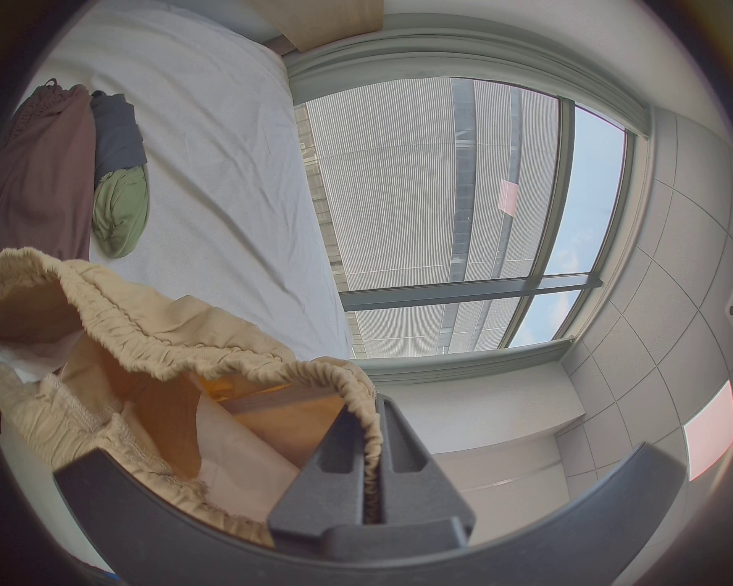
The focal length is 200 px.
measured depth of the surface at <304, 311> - 32.7 inches
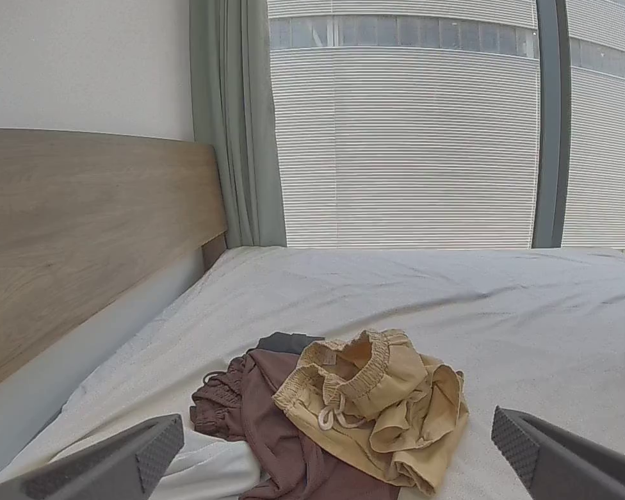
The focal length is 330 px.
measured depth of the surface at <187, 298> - 37.8 inches
